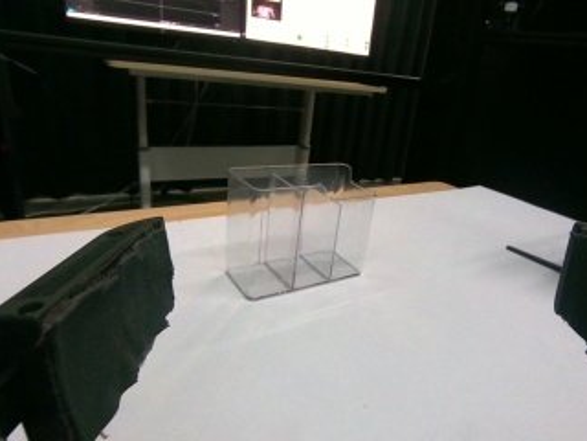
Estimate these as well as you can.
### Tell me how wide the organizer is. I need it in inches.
5.4 inches

